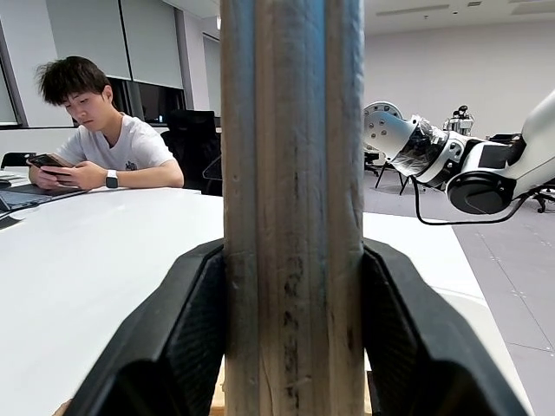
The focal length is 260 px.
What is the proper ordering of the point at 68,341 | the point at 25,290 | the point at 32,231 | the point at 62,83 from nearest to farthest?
the point at 68,341 < the point at 25,290 < the point at 32,231 < the point at 62,83

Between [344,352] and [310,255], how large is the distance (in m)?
0.03

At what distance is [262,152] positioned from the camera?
0.242 ft

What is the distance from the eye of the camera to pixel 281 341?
75 mm

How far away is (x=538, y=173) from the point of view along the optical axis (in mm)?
261

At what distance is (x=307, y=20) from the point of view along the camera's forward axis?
7.2 centimetres

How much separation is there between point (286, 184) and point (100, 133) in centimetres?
126.1

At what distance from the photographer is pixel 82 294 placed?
365 mm

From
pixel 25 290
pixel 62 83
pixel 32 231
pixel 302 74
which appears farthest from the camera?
pixel 62 83

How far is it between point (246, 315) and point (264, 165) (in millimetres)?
44

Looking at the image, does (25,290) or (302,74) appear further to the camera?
(25,290)

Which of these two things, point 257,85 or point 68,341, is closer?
point 257,85

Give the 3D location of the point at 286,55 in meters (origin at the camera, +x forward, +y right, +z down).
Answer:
(0.071, 0.000, -0.046)

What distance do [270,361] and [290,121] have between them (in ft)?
0.22

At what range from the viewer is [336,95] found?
0.241ft

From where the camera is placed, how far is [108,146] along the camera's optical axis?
105.2 cm

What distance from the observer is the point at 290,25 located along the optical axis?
7.1 cm

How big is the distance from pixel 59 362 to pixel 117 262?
21.7cm

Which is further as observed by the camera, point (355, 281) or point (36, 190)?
point (36, 190)

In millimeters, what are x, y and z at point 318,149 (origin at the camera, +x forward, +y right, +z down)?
(73, 9, -21)

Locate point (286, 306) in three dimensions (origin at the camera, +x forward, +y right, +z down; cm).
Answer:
(7.4, 0.0, 2.3)

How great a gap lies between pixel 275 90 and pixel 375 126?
0.946ft

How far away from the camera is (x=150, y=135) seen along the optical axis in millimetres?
1050
